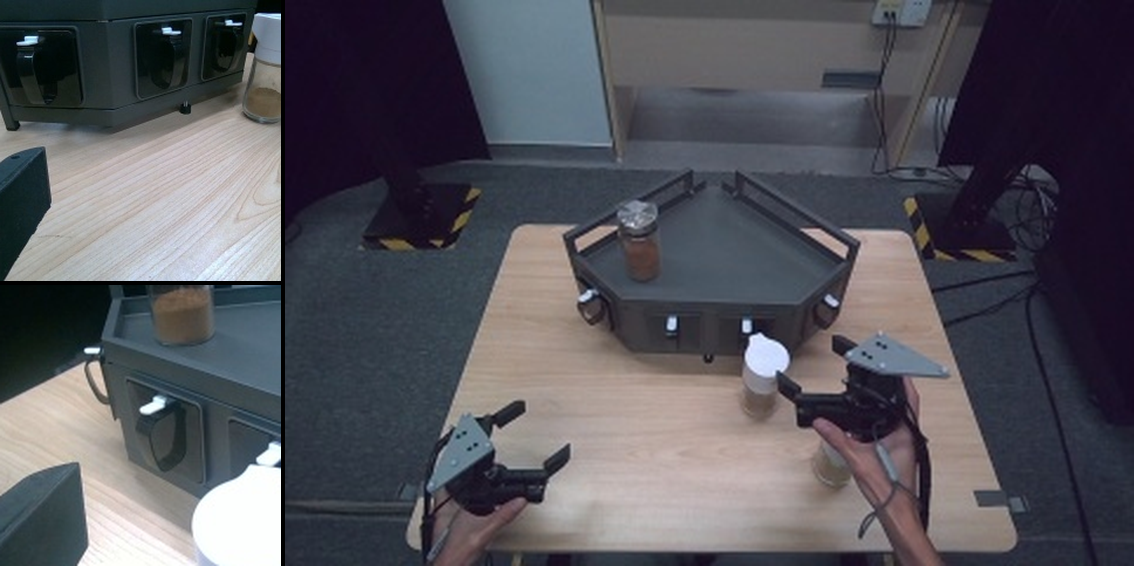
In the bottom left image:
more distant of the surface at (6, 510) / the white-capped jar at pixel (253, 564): the white-capped jar at pixel (253, 564)
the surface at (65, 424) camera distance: 0.567 m
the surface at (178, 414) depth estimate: 0.317 m
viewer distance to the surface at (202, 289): 0.368 m
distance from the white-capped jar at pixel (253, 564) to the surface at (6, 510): 0.129 m
